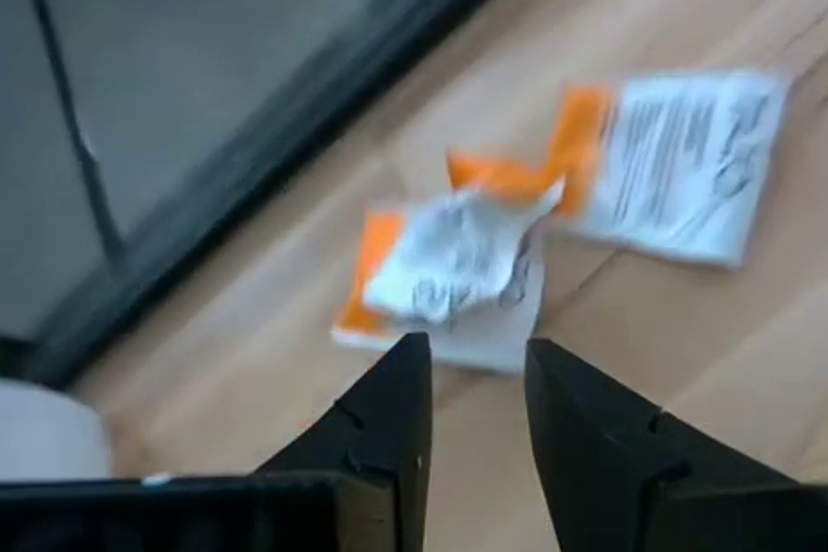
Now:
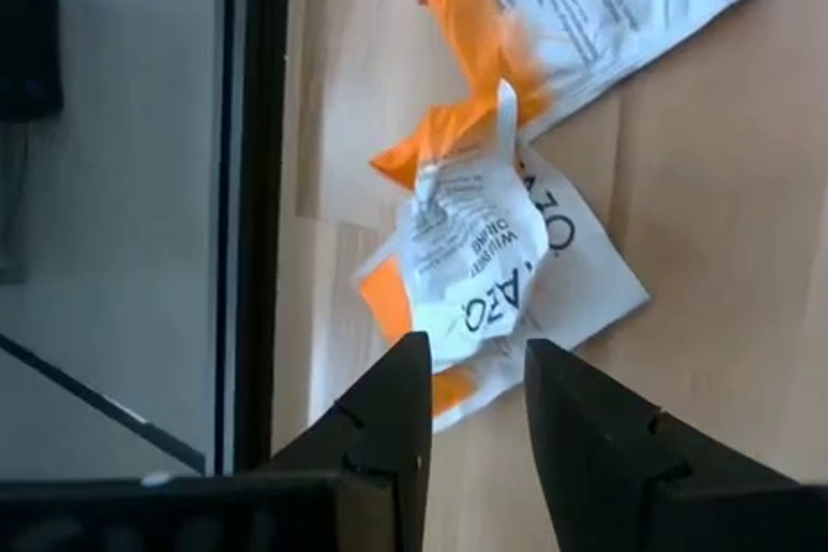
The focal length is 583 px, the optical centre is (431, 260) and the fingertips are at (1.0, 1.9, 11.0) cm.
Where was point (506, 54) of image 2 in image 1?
[579, 167]
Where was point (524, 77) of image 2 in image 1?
[578, 188]
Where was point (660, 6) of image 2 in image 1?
[678, 226]
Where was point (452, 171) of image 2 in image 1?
[487, 203]
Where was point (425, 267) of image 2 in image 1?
[419, 242]
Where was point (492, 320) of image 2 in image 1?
[431, 302]
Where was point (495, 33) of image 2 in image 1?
[584, 150]
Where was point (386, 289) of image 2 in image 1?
[384, 233]
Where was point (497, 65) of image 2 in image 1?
[569, 168]
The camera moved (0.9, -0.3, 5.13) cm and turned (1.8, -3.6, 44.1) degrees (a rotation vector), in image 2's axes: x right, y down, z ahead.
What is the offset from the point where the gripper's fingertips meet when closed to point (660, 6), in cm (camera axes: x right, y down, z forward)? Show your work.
Match in image 1: (678, 226)
Lens distortion: small
Without the rotation = (678, 226) rotated by (-1.8, 3.6, -44.1) degrees = (628, 63)
Parallax in y = 63 - 6 = 57 px
Pixels from centre = 63 - 260 = -197 px
Depth = (focal length * move down - pixels from centre * move ahead) / parallax = (583 * (-0.3) - (-197) * 5.13) / 57 = (-174.9 - (-1010.61)) / 57 = 835.71 / 57 = 14.7 cm
Right of the camera = (x - centre x) * depth / focal length = (660 - 431) * 14.7 / 583 = 5.8 cm
Down from the camera = (y - centre y) * depth / focal length = (6 - 260) * 14.7 / 583 = -6.4 cm
Offset = (right, down, depth) - fingertips = (5.8, -6.4, 14.7) - (1.0, 1.9, 11.0) = (4.8, -8.3, 3.7) cm
Is that point where the fingertips would close? no
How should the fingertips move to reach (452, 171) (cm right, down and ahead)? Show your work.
Match in image 1: (487, 203)
Lens distortion: small
Without the rotation = (487, 203) rotated by (-1.8, 3.6, -44.1) degrees = (471, 183)
Parallax in x = 471 - 452 = 19 px
Pixels from centre = 471 - 431 = 40 px
Depth = (focal length * move right - pixels from centre * move ahead) / parallax = (583 * 0.9 - 40 * 5.13) / 19 = (524.7 - 205.2) / 19 = 319.5 / 19 = 16.8 cm
Right of the camera = (x - centre x) * depth / focal length = (452 - 431) * 16.8 / 583 = 0.6 cm
Down from the camera = (y - centre y) * depth / focal length = (171 - 260) * 16.8 / 583 = -2.6 cm
Offset = (right, down, depth) - fingertips = (0.6, -2.6, 16.8) - (1.0, 1.9, 11.0) = (-0.4, -4.5, 5.8) cm
Is that point where the fingertips would close? no
